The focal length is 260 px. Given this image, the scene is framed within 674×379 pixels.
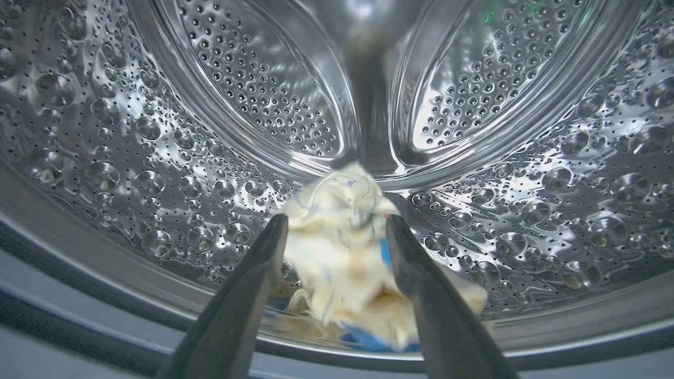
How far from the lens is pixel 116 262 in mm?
121

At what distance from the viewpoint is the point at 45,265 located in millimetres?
96

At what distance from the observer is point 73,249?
107 mm

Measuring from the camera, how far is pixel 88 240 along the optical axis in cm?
11.5

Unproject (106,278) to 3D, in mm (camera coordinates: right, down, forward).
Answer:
(-102, 43, 112)

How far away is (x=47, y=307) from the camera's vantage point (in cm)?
8.9

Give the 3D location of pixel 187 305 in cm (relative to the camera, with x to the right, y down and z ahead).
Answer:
(-7.7, 6.4, 13.5)

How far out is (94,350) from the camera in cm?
9.5

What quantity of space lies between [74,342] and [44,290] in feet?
0.074

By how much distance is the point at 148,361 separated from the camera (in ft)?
0.347

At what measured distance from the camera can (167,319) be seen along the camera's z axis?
0.401 ft

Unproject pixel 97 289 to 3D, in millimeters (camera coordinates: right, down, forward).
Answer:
(-101, 46, 108)

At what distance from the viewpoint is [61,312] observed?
0.303ft
